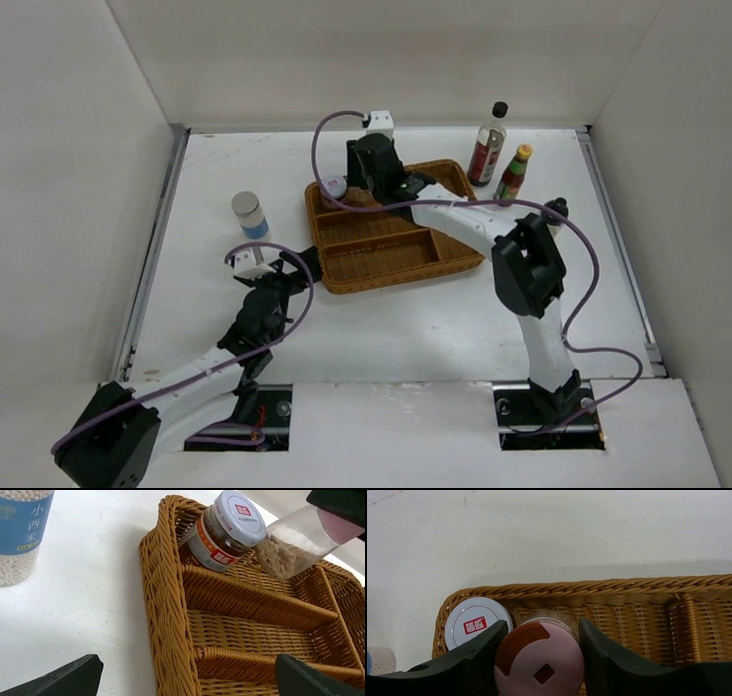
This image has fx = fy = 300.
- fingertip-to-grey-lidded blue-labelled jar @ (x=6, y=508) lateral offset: left by 10.7cm
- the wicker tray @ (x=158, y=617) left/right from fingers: left by 3.1cm
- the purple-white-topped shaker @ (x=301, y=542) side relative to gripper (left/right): right
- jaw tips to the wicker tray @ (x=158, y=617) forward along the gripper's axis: 10.6cm
